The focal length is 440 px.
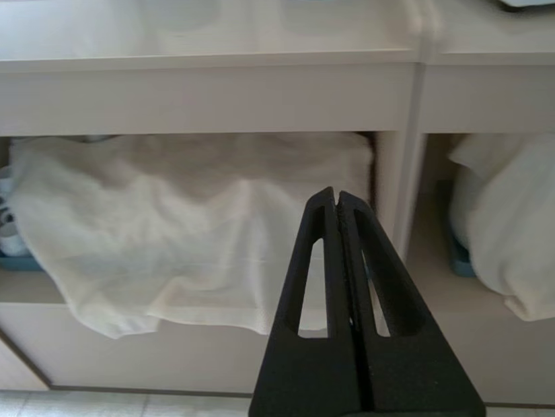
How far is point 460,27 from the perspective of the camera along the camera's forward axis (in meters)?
0.52

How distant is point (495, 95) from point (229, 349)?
732 millimetres

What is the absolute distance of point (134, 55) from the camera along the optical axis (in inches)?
20.75

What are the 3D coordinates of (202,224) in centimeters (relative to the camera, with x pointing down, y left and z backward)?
(2.9, 13.8, -82.3)

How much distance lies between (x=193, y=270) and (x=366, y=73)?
532mm

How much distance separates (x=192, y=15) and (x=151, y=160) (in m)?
0.32

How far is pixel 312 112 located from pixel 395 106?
102 millimetres

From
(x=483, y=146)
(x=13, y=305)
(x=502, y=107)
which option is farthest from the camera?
(x=13, y=305)

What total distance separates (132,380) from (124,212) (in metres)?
0.51

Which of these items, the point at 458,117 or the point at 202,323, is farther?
the point at 202,323

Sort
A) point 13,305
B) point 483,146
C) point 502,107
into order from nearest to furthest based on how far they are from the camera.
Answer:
1. point 502,107
2. point 483,146
3. point 13,305

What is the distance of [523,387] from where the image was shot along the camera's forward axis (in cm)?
96.9

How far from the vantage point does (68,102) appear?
572mm

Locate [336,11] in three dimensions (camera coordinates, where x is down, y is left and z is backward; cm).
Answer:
(-26.2, -7.9, -58.6)

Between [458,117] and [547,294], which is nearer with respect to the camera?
[458,117]

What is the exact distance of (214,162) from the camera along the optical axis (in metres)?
0.84

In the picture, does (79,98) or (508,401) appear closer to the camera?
(79,98)

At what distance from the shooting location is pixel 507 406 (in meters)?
1.04

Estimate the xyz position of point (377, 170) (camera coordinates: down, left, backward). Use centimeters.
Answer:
(-7.0, -18.4, -80.3)

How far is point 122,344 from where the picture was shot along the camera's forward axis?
0.98 m

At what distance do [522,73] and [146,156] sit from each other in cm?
65.0

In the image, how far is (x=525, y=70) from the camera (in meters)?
0.48

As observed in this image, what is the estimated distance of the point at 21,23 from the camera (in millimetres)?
641
